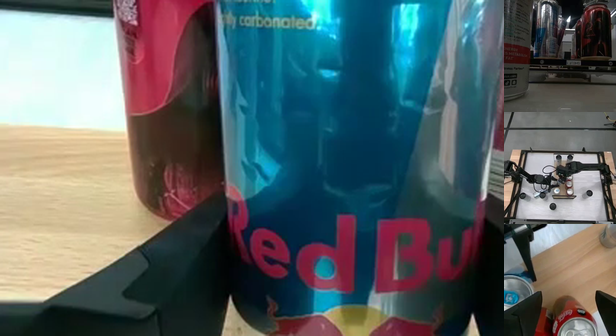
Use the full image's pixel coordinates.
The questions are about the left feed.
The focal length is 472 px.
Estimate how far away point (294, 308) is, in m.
0.08
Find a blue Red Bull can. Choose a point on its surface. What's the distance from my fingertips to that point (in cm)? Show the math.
Where the fingertips would meet: pixel (335, 208), depth: about 11.0 cm
Blue Red Bull can: pixel (359, 123), depth: about 6.9 cm
Forward = object depth - fingertip depth = 6.9 - 11.0 = -4.1 cm
Right of the fingertips: about 0.0 cm
Down from the fingertips: about -2.0 cm
Straight-line distance = sqrt(forward^2 + right^2 + down^2) = sqrt((-4.1)^2 + 0.0^2 + (-2.0)^2) = 4.6 cm
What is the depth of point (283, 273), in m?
0.08
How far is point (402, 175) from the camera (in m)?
0.07
